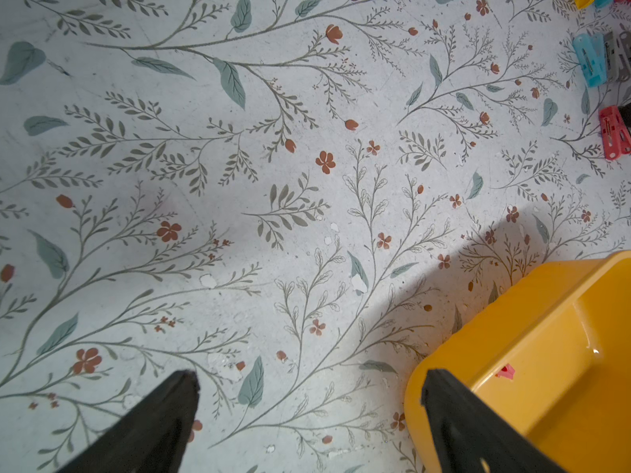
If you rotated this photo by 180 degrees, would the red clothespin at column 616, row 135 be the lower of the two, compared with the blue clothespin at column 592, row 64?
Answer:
no
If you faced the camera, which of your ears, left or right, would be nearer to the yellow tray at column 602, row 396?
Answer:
left
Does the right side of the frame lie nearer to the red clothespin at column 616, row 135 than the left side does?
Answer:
yes
